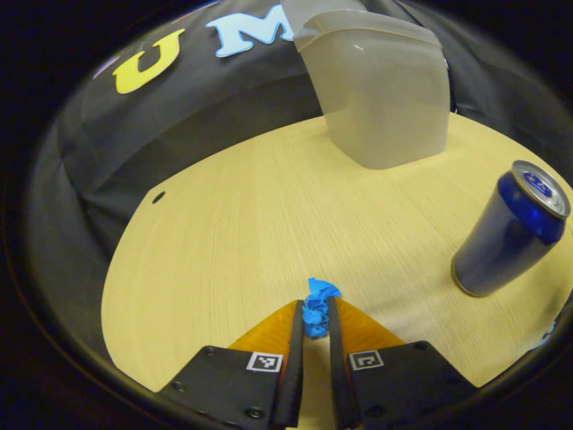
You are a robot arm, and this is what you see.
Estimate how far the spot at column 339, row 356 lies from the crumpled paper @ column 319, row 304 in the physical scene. 2.6 inches
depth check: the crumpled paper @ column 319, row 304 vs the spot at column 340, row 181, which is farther the spot at column 340, row 181
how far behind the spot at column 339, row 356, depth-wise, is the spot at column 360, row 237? 4.9 inches
